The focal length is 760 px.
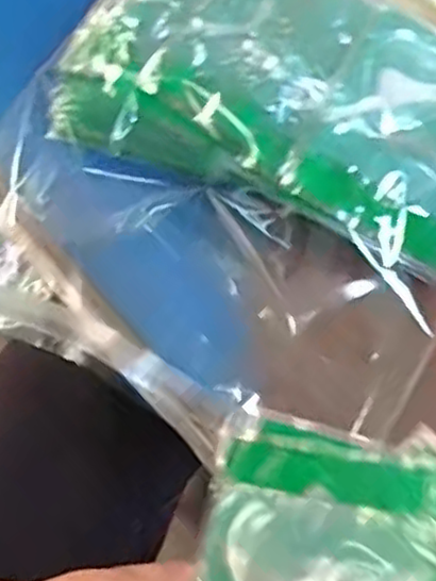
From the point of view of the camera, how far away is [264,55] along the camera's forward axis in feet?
1.463

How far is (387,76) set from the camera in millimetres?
437

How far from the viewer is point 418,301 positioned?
41.8 cm

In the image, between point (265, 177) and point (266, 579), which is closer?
point (266, 579)

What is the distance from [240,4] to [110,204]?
146 mm

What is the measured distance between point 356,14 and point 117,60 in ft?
0.470

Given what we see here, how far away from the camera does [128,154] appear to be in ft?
1.430

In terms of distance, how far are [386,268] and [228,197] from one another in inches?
3.76

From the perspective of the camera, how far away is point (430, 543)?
0.340m

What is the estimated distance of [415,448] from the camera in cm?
36.3

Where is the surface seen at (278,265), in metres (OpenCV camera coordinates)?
(0.033, -0.014, 0.420)

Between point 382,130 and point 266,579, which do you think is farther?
point 382,130

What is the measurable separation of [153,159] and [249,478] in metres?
0.186

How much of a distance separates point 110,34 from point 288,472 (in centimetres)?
27.3

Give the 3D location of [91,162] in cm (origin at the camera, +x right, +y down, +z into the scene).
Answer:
(-7.4, -7.5, 43.7)

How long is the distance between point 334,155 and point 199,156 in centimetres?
7.5

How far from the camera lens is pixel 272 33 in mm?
450

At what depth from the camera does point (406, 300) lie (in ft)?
1.360

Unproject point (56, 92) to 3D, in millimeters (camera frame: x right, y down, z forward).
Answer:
(-100, -123, 462)

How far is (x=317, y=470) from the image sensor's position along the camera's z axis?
0.376 m
